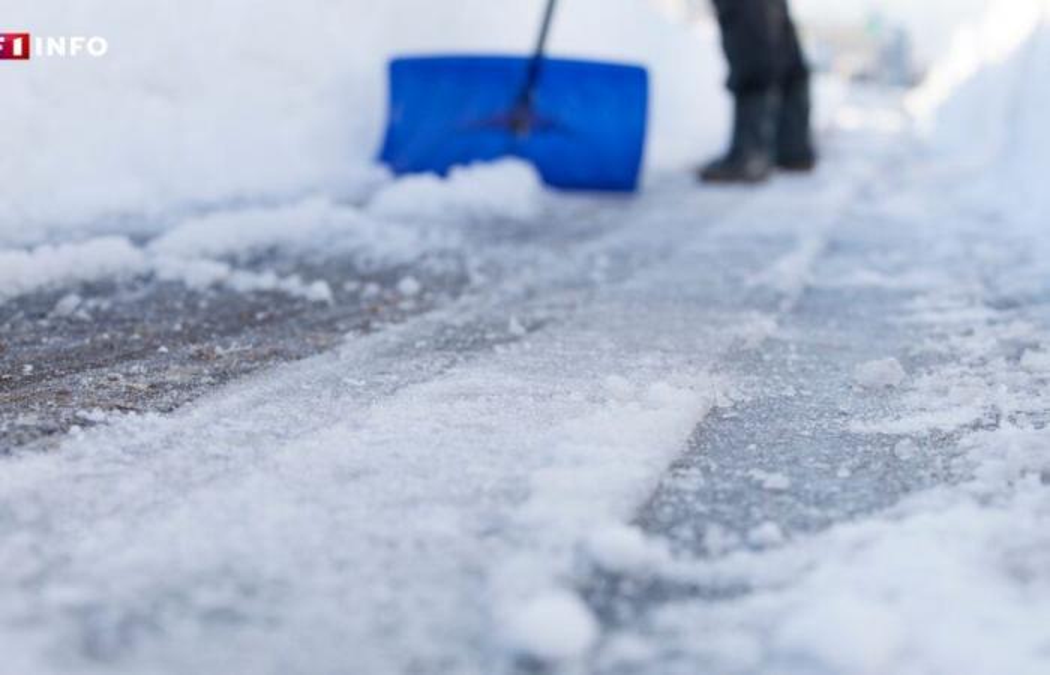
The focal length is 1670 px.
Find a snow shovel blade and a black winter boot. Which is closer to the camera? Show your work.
Snow shovel blade: pixel (488, 122), depth ~ 329.4 cm
Black winter boot: pixel (747, 143), depth ~ 378.2 cm
Depths: 329.4 < 378.2
Closer: snow shovel blade
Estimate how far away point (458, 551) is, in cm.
169.2
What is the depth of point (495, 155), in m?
3.324
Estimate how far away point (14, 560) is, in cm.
167.1
